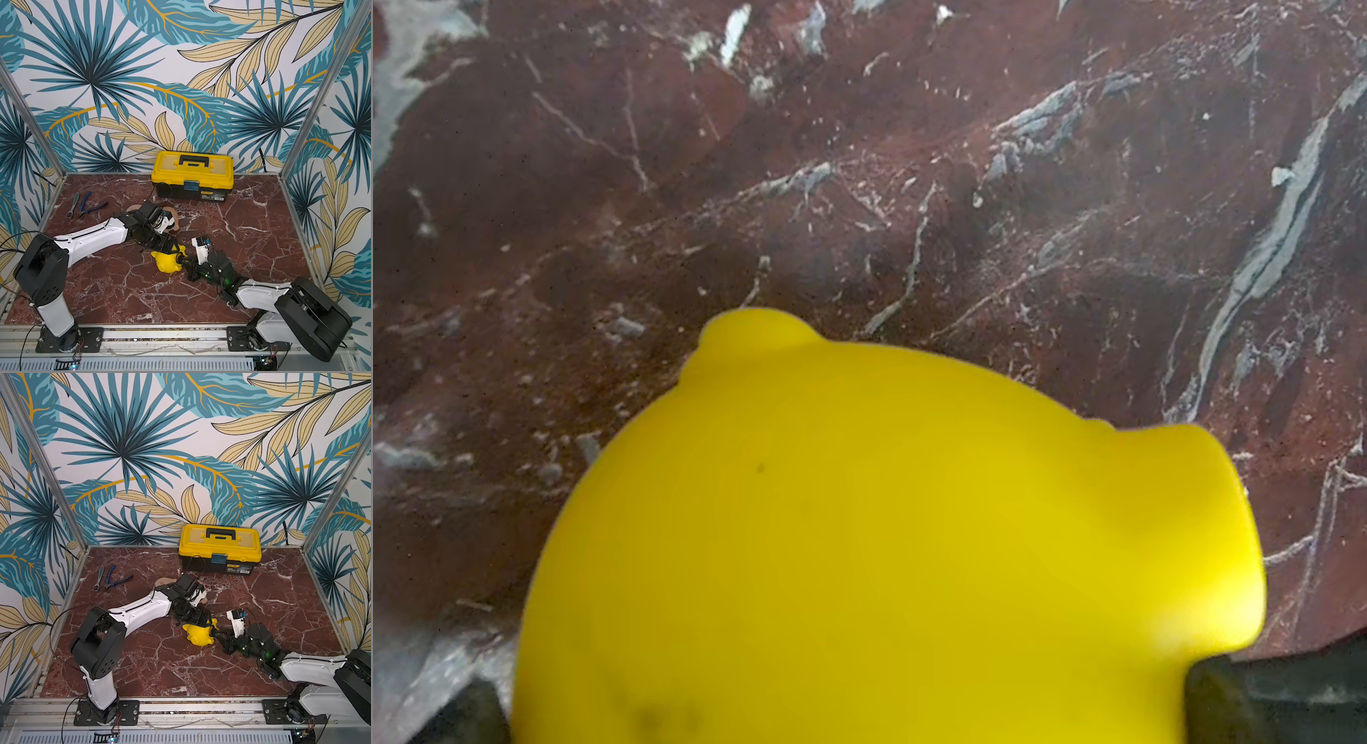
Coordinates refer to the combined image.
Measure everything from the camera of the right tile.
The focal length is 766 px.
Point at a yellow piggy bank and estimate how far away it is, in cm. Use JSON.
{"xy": [851, 657], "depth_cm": 8.1}
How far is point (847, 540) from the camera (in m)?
0.087
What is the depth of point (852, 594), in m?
0.084
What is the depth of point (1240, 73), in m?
0.226
